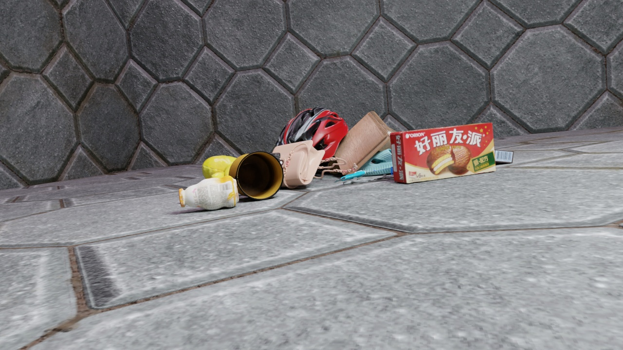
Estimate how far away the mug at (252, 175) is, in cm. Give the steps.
Opposite edges: (228, 174), (283, 174)
Actual size ≈ 11.8 cm
Size in pixels = 283 - 228 = 55 px
Focal length ≈ 450 px
Distance = focal length · actual size / size in pixels = 450 · 11.8 / 55 = 96.5 cm
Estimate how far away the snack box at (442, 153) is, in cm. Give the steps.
Opposite edges: (392, 159), (494, 148)
Actual size ≈ 23.0 cm
Size in pixels = √((494 - 392)² + (159 - 148)²) = 103 px
Distance = focal length · actual size / size in pixels = 450 · 23.0 / 103 = 100.5 cm
